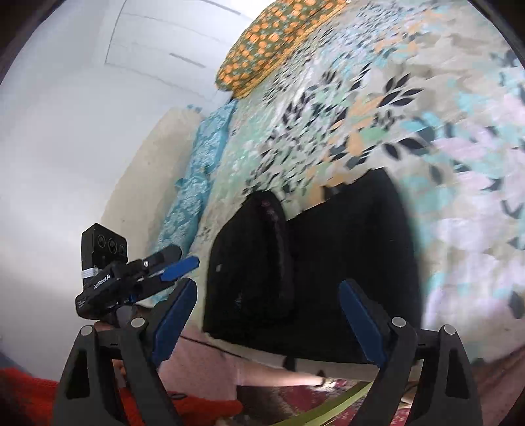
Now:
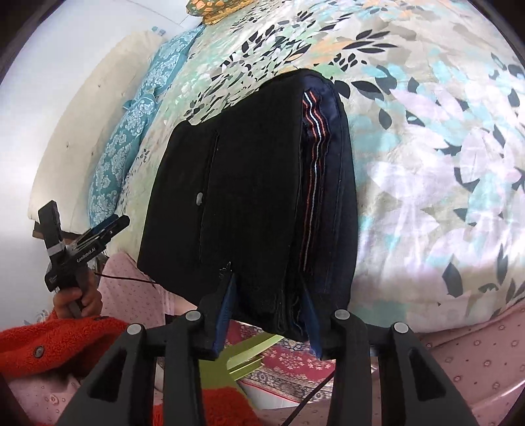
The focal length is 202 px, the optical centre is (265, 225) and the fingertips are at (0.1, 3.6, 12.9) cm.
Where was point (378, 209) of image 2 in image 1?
[448, 264]
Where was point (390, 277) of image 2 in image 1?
[465, 320]
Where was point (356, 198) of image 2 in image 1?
[424, 258]
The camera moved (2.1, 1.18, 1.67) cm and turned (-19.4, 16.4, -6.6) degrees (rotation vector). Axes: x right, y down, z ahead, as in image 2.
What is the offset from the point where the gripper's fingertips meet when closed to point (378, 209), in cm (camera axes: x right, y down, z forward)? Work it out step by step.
Match in image 1: (448, 264)
Lens distortion: too large to triangulate
Estimated depth ≈ 12.1 cm
Right of the camera ≈ 7.6 cm
Down from the camera ≈ -1.1 cm
From the fingertips = (right, down, depth) − fingertips = (7.6, -1.1, 12.1) − (0.1, 3.6, 12.9) = (7.5, -4.7, -0.8) cm
If I closed now, would that point be between the fingertips? no
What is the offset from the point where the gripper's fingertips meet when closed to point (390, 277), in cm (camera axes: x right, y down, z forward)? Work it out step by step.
Match in image 1: (465, 320)
Lens distortion: too large to triangulate
Estimated depth ≈ 10.9 cm
Right of the camera ≈ 8.1 cm
Down from the camera ≈ 3.3 cm
From the fingertips = (right, down, depth) − fingertips = (8.1, 3.3, 10.9) − (0.1, 3.6, 12.9) = (8.0, -0.3, -2.0) cm
If I closed now, would that point be between the fingertips? no
